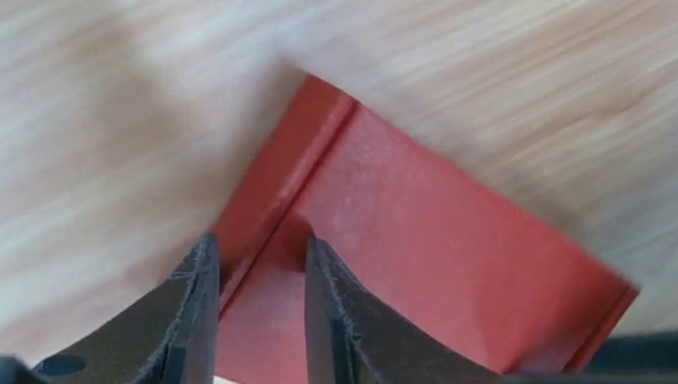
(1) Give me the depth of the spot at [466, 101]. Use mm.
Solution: 181 millimetres
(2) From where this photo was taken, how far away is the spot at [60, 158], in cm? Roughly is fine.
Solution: 14 centimetres
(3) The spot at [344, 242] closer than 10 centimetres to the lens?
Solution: no
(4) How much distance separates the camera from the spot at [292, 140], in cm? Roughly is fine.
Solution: 15 centimetres
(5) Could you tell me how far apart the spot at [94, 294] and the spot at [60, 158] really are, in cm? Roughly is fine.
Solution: 4 centimetres
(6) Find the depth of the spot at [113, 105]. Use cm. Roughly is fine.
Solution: 14 centimetres
